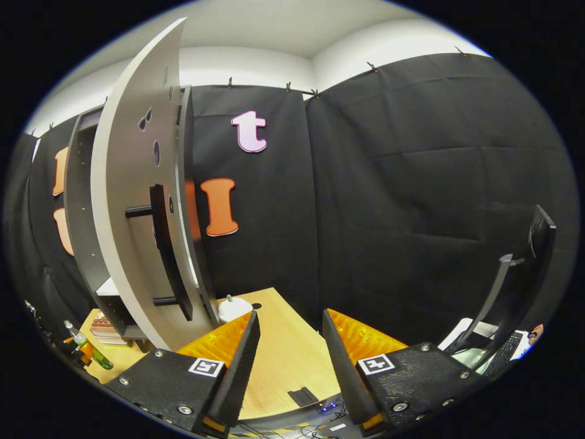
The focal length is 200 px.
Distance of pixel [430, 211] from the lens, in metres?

0.220m.

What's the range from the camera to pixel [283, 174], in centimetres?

37.8cm.

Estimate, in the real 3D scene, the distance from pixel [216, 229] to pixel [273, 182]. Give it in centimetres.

14.8cm.

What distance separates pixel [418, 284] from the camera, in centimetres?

23.6cm.

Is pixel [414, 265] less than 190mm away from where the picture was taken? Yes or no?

No.

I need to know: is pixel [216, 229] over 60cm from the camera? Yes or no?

No.

